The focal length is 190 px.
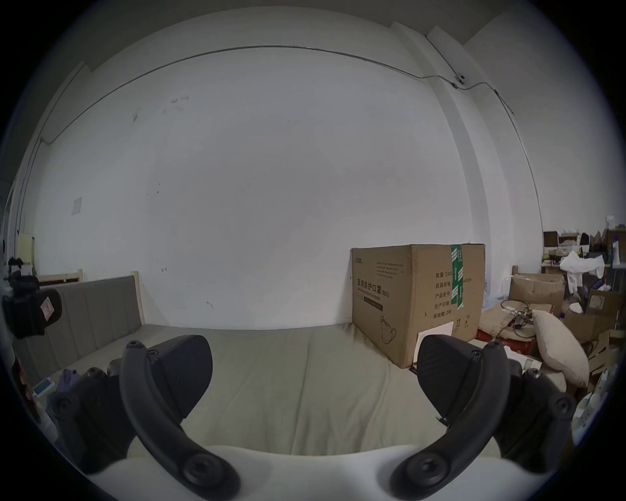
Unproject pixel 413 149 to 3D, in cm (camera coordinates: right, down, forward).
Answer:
(89.0, -89.4, 132.3)

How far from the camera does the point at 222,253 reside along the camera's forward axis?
1049 millimetres

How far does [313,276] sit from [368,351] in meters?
0.558

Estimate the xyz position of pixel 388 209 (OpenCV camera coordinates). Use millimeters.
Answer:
(548, -296, 1251)

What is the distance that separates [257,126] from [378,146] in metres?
0.934

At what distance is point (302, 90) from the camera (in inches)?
45.91

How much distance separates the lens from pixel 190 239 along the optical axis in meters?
1.011

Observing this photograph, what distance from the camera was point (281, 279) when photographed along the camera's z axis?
111.0 cm

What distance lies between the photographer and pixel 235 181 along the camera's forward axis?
1.071m

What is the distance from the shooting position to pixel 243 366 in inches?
25.09

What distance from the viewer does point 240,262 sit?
1068mm

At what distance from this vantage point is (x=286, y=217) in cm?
112.5

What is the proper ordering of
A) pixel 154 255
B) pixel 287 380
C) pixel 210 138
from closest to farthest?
1. pixel 287 380
2. pixel 154 255
3. pixel 210 138

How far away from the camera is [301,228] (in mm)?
1140

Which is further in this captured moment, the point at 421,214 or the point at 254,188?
the point at 421,214

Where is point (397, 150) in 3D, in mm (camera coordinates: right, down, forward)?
(705, -828, 1288)

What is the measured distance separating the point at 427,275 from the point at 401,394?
16.97 inches

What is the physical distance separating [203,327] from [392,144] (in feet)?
6.439

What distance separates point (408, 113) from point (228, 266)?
2085 millimetres

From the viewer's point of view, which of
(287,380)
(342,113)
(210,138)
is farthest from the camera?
(342,113)

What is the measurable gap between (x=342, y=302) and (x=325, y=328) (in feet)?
0.674

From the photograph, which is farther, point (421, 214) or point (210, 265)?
point (421, 214)

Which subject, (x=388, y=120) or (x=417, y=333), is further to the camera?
(x=388, y=120)
